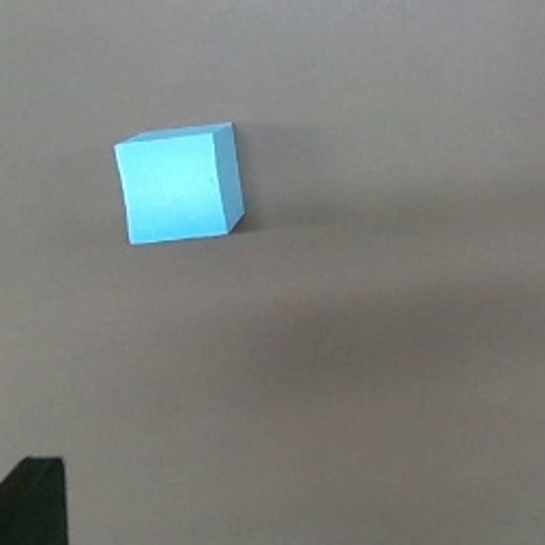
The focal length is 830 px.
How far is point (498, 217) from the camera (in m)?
0.554
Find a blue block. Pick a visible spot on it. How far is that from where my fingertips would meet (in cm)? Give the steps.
Where the fingertips would meet: pixel (315, 478), depth ≈ 16.4 cm
Blue block: pixel (181, 177), depth ≈ 49.1 cm
Forward = object depth - fingertip depth = 49.1 - 16.4 = 32.7 cm
Right of the fingertips ≈ -9.9 cm
Down from the fingertips ≈ -5.4 cm
Total distance = sqrt(forward^2 + right^2 + down^2) = sqrt(32.7^2 + (-9.9)^2 + (-5.4)^2) = 34.6 cm
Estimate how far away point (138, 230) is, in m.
0.498
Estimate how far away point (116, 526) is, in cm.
60.3
